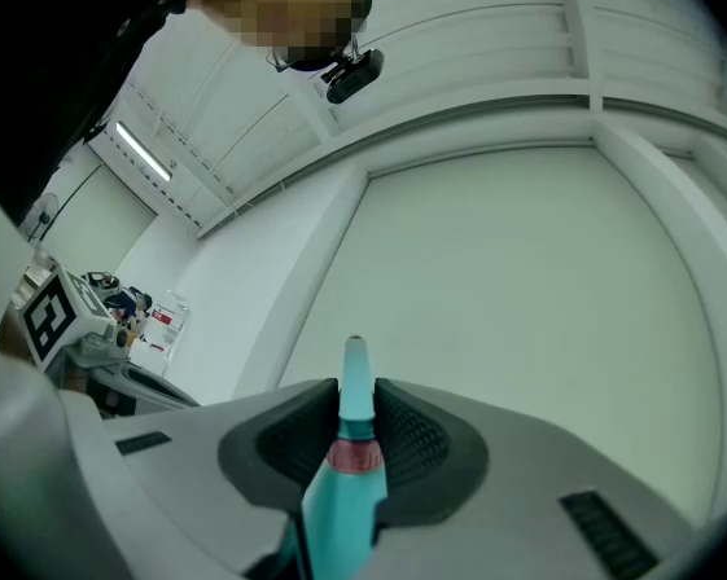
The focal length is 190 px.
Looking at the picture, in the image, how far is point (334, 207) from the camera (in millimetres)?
1025

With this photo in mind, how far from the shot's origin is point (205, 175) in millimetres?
2071

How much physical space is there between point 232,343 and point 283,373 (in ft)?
0.79

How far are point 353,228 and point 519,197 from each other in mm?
837

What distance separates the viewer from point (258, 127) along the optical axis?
1463 millimetres

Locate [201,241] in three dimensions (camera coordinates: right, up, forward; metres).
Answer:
(-3.486, 1.044, 3.434)

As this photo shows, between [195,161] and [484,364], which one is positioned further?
[195,161]

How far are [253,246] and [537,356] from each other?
1493 mm

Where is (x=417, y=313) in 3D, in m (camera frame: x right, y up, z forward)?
(0.175, -0.077, 0.616)

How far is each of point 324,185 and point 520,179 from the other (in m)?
1.14

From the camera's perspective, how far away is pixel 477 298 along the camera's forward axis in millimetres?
553

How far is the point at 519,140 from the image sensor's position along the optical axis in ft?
2.75

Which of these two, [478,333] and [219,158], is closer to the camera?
[478,333]

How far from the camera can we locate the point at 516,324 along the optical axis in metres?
0.46

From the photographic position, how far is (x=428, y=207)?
0.89 metres

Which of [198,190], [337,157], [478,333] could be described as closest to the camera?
[478,333]

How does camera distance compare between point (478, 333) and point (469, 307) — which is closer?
point (478, 333)

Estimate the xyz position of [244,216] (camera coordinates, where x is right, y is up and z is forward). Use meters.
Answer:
(-1.428, 0.879, 2.053)

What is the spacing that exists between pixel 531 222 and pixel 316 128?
5.133ft

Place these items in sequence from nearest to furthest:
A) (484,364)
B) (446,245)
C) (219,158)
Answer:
(484,364), (446,245), (219,158)

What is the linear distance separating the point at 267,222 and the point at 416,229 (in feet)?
3.67

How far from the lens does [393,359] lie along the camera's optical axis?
0.57 meters

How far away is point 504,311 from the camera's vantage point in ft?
1.62
